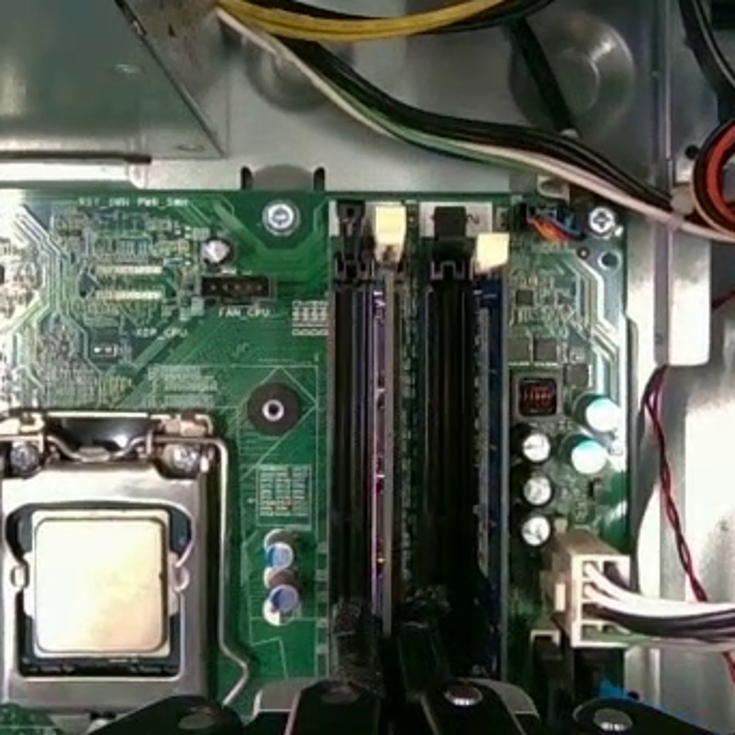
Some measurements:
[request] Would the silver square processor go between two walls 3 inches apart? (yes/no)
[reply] Yes.
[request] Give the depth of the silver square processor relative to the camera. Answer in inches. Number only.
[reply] 7.3
